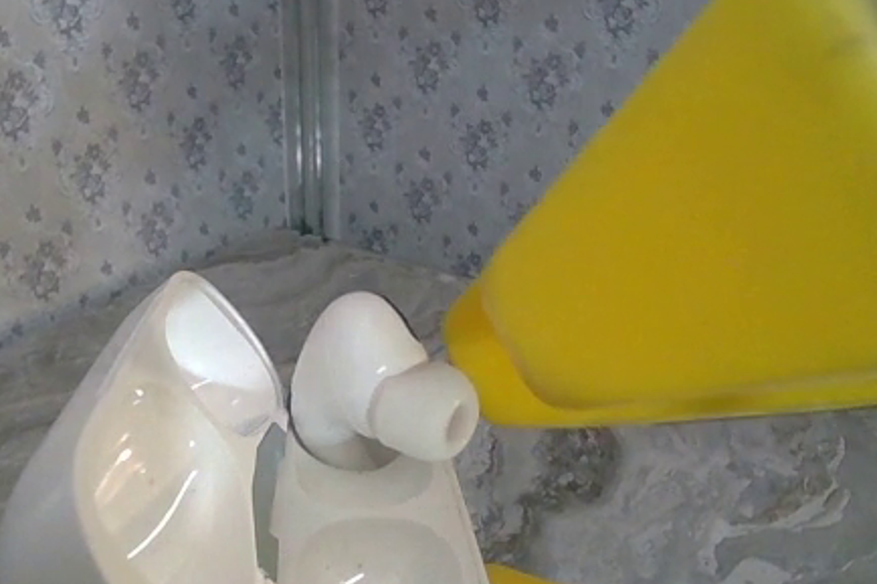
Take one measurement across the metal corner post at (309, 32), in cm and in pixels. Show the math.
True size ≈ 5.0 cm
Edges: (283, 32), (333, 32)
Size in the image = 333 - 283 = 50 px
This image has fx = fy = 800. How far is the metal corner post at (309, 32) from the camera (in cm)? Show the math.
Depth = focal length × true size / size in the image = 800 × 5.0 / 50 = 80.0 cm
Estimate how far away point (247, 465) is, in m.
0.073
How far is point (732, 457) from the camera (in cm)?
47.2
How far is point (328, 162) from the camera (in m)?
0.843
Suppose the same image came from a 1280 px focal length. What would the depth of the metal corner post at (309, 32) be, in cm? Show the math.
Depth = focal length × true size / size in the image = 1280 × 5.0 / 50 = 128.0 cm
